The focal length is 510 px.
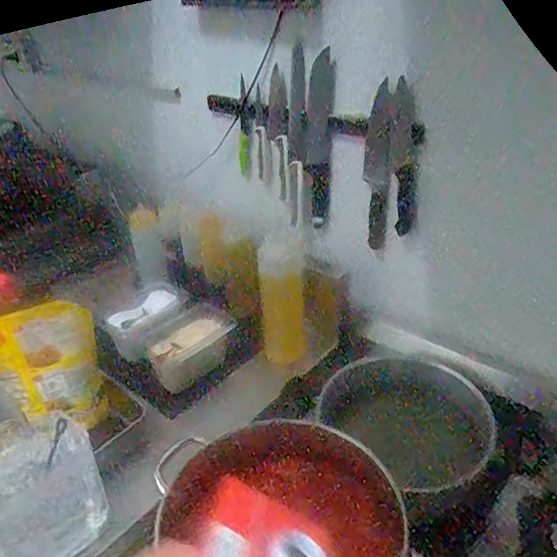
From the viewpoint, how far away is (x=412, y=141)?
0.78 metres

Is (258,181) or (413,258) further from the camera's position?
(258,181)

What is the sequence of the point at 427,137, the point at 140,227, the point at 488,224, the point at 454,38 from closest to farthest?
the point at 454,38
the point at 427,137
the point at 488,224
the point at 140,227

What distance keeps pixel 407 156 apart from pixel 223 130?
360 millimetres

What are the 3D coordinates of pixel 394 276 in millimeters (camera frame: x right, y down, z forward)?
(204, -3, 902)

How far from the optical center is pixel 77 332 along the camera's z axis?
730 mm

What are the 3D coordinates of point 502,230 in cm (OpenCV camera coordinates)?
(37.6, -8.0, 86.1)

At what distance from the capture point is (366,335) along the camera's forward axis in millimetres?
947

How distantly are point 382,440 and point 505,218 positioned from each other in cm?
41.9

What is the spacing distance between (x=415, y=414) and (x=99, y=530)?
46.3 centimetres

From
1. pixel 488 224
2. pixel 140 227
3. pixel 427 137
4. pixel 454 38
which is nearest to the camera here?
pixel 454 38

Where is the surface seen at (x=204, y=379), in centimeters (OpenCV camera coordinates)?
(-12.4, 16.9, 86.2)

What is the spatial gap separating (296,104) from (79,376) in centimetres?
55.3

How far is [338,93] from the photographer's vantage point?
0.83 metres

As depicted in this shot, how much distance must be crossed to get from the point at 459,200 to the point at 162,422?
0.59 metres

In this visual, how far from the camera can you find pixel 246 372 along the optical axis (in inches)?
35.12

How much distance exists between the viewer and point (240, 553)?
10.40 inches

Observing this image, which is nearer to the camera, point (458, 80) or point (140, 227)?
point (458, 80)

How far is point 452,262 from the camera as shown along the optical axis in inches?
34.91

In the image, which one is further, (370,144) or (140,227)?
(140,227)

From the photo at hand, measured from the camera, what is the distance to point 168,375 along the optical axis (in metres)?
0.82

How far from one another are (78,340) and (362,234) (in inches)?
19.37

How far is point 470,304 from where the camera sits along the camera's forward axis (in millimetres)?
909
